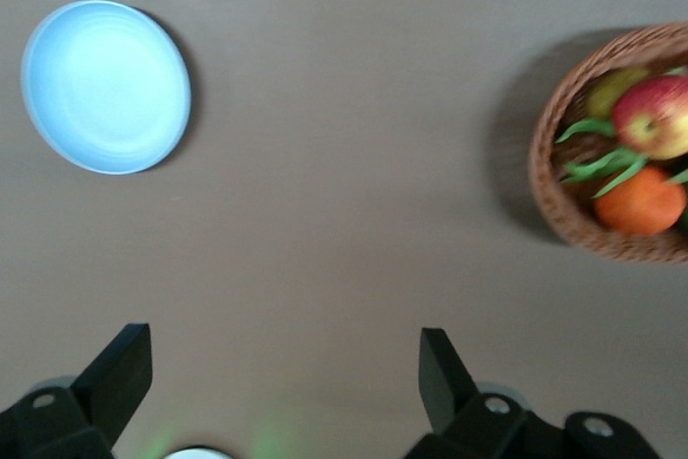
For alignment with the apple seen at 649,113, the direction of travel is right.
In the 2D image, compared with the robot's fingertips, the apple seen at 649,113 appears higher.
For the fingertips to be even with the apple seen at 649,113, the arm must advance 23.3 cm.
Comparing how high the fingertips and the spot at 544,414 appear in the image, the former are higher.
